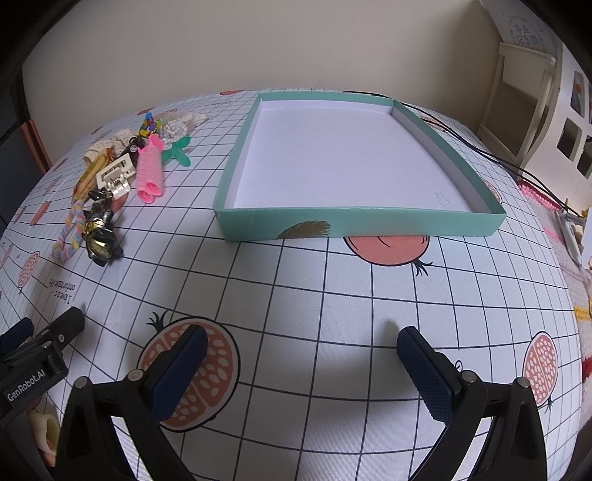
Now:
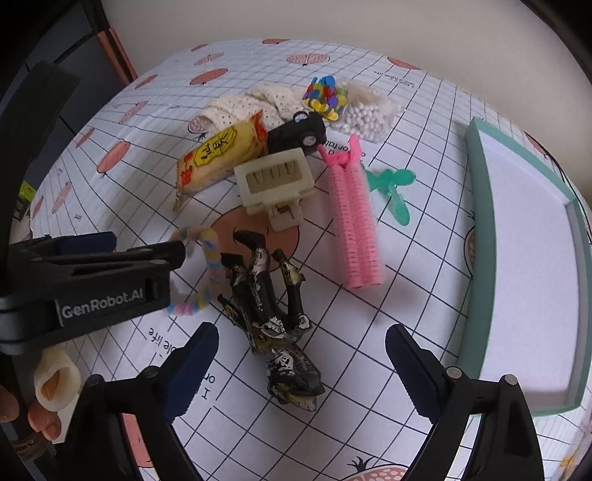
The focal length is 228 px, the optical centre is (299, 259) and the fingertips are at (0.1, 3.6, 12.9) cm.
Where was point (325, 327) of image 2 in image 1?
[133, 227]
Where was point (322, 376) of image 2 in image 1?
[125, 250]
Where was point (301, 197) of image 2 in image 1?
[127, 175]
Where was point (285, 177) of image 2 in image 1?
[119, 169]
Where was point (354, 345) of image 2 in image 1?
[147, 229]
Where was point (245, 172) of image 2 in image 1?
[101, 174]
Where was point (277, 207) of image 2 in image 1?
[113, 182]
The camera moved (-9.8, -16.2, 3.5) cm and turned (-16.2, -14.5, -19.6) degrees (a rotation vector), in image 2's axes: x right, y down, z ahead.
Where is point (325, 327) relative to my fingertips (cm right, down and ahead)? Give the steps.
In image 1: (133, 227)
Lens distortion: too large to triangulate
Depth ≈ 13.9 cm
Right of the camera = (x − centre x) × depth / focal length = (325 − 299) × 13.9 / 228 = 1.6 cm
Down from the camera = (y − centre y) × depth / focal length = (327 − 259) × 13.9 / 228 = 4.1 cm
Offset = (right, down, depth) − fingertips = (1.6, 4.1, 13.9) − (0.1, 3.6, 12.9) = (1.5, 0.5, 1.0) cm
Between the fingers? maybe
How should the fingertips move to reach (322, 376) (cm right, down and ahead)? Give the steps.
In image 1: (125, 250)
Lens distortion: too large to triangulate
Depth ≈ 12.9 cm
Right of the camera ≈ 1.5 cm
Down from the camera ≈ 7.3 cm
Offset = (right, down, depth) − fingertips = (1.5, 7.3, 12.9) − (0.1, 3.6, 12.9) = (1.4, 3.7, 0.0) cm
Between the fingers? no
